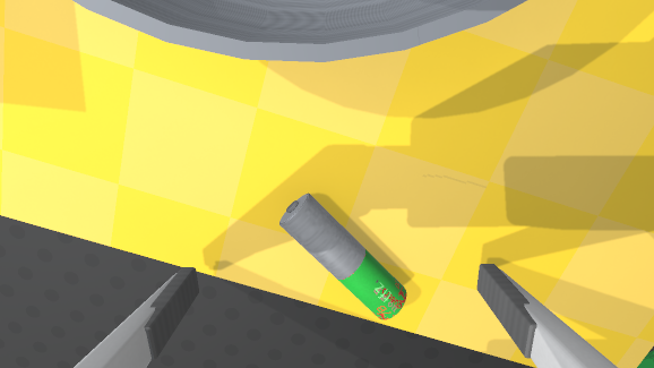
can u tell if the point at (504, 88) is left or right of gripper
Right.
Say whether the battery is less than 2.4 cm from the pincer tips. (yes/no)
Yes.
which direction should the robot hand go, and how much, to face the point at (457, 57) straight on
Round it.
Right by 4 cm, up by 7 cm.
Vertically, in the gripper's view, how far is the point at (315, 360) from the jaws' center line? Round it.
Down by 5 cm.
